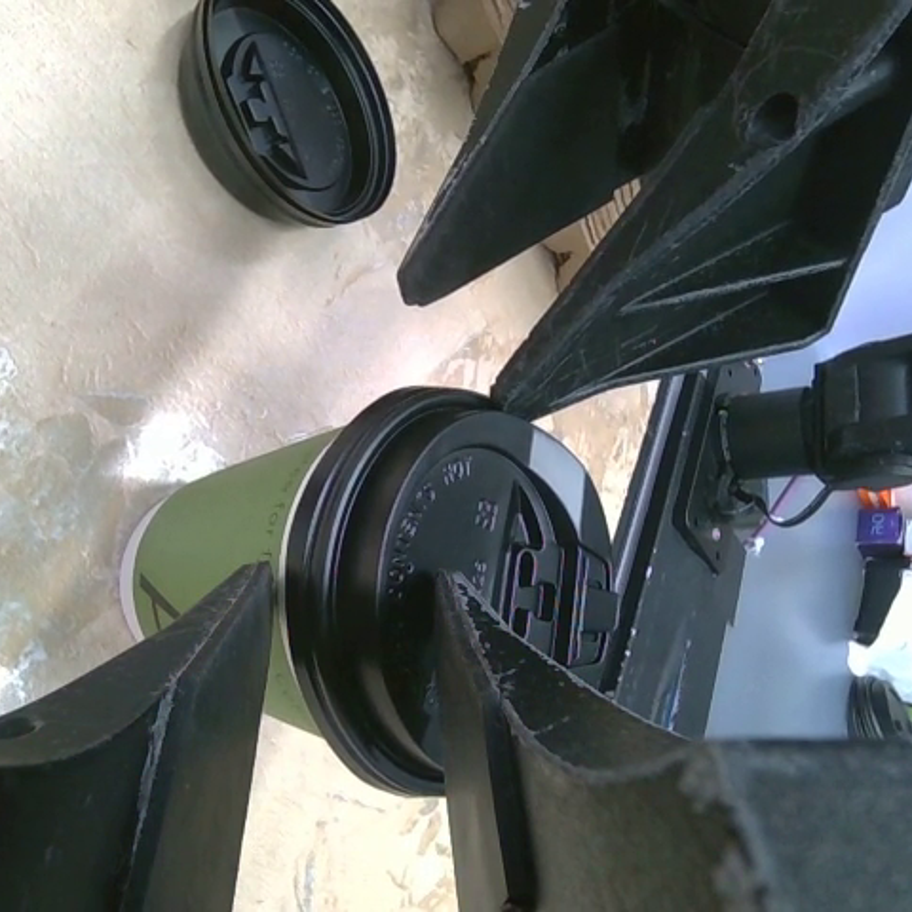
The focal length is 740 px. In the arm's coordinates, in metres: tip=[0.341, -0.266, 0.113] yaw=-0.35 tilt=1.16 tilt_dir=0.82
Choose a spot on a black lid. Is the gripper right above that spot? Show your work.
Black lid: pixel (284, 103)
Spot straight below the gripper: (349, 584)
Gap right in the picture ≈ 0.042 m (as if seen from straight overhead; perspective puts the point's pixel left of the landing spot)
Gap up in the picture ≈ 0.175 m
Picture right, in the arm's axes = (cos(yaw), sin(yaw)) = (cos(-0.35), sin(-0.35)) = (0.939, -0.343)
Picture up, in the arm's axes = (-sin(yaw), cos(yaw)) = (0.343, 0.939)
Move = gap right × picture right + gap up × picture up = 0.042 × (0.939, -0.343) + 0.175 × (0.343, 0.939) = (0.099, 0.150) m
Goal = tip + move = (0.341, -0.266) + (0.099, 0.150) = (0.440, -0.116) m
Length of the move = √(0.099² + 0.150²) = 0.180 m
Lined up (within 0.02 m)? 0.180 ≥ 0.02, so no
